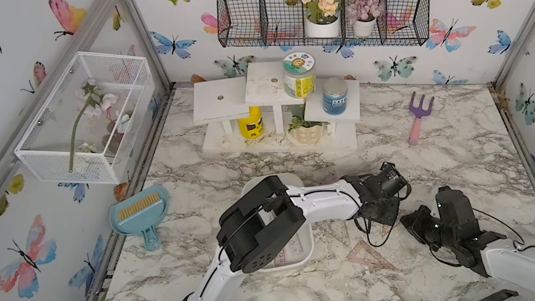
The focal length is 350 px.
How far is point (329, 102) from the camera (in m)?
0.901
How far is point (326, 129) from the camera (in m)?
1.078
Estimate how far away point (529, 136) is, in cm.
115.1
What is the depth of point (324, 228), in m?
0.909
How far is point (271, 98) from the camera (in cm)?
89.2
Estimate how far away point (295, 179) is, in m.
0.929
